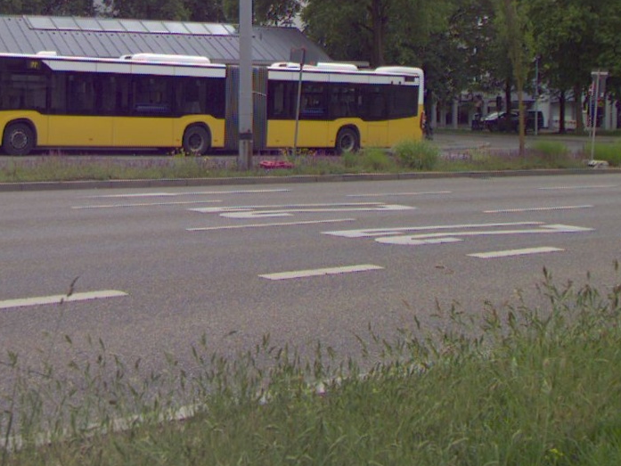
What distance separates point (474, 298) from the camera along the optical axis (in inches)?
300

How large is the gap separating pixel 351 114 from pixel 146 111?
799 centimetres

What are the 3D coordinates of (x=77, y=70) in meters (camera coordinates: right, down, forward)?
(-7.50, -5.01, 27.48)

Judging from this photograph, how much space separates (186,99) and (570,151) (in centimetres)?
1171

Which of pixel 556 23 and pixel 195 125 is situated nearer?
pixel 195 125

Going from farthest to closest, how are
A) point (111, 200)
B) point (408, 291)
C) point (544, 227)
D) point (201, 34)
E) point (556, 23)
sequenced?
point (556, 23) > point (201, 34) > point (111, 200) > point (544, 227) > point (408, 291)

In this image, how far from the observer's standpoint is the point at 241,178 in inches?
773

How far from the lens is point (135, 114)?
2640 centimetres

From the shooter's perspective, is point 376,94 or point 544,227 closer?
point 544,227

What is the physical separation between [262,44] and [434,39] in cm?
2380

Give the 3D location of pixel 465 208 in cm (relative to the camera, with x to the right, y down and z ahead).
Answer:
(236, -41, 1476)

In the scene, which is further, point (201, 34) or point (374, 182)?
point (201, 34)

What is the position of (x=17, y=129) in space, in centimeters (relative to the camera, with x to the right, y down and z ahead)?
(-837, -277, 2419)

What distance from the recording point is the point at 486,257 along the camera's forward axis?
9.81 metres

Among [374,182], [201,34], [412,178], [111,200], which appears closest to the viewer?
[111,200]

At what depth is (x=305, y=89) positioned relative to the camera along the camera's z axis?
31.1 metres

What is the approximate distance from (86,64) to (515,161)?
41.4 ft

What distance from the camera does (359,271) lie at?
8.51 m

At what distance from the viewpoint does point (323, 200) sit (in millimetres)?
15215

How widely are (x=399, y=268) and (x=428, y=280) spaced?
1.77 feet

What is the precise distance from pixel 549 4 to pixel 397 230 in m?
46.4

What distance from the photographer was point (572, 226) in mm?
12894

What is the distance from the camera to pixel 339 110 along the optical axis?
3105 centimetres
